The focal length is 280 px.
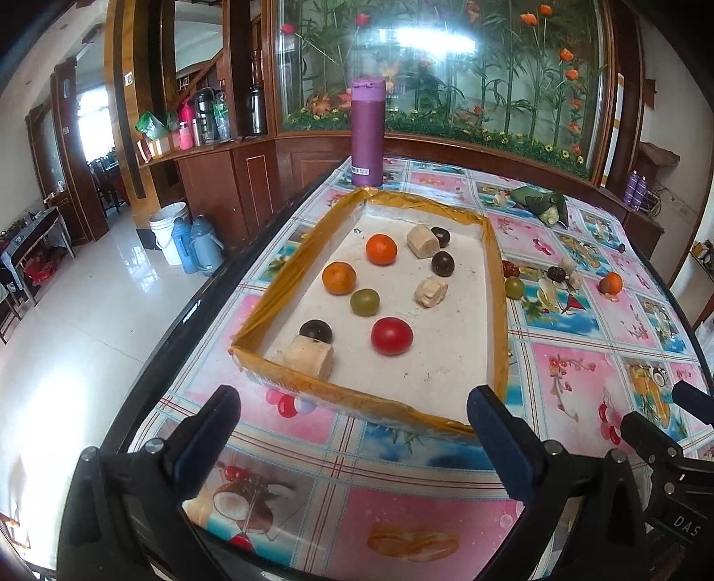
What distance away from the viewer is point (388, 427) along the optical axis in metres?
0.170

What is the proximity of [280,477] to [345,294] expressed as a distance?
0.176 meters

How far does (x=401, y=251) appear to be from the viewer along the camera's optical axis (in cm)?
32.4

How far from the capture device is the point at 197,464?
0.063 metres

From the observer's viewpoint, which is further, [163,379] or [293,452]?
[163,379]

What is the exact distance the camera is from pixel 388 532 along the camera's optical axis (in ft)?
0.387

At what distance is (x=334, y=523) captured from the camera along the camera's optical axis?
12.2cm

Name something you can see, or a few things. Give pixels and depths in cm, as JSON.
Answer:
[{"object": "green fruit", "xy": [365, 302], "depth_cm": 23.8}, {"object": "red tomato", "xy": [392, 335], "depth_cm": 20.4}, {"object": "purple flask", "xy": [367, 132], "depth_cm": 42.2}, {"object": "yellow-rimmed white tray", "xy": [371, 405], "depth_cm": 14.8}]

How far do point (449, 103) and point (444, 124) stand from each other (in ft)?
0.423

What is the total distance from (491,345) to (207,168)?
1576 millimetres

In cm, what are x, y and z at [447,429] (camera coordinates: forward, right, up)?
(14.0, 5.4, -7.0)

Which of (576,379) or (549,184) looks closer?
(576,379)

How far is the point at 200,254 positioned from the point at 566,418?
66.88 inches

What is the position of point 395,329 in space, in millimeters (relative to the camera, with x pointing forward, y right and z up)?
(205, 32, -16)

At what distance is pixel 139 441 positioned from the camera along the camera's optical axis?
142mm

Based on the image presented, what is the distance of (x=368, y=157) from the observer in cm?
45.5

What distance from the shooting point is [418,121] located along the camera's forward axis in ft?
3.608

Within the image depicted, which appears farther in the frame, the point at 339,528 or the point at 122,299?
the point at 122,299
